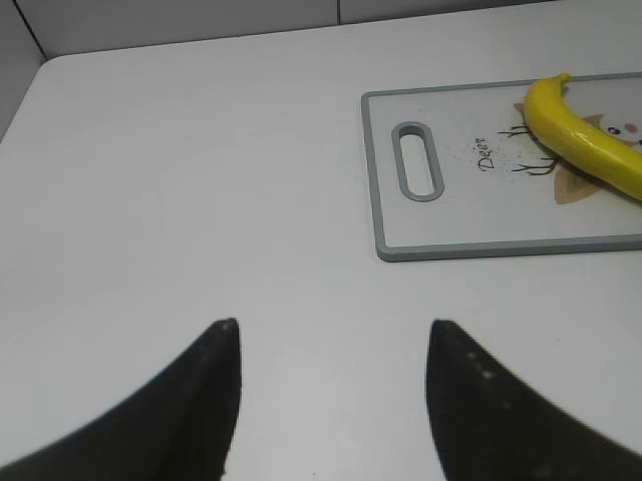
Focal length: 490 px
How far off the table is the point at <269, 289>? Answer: around 0.0 centimeters
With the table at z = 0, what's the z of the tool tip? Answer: around 23.0 centimeters
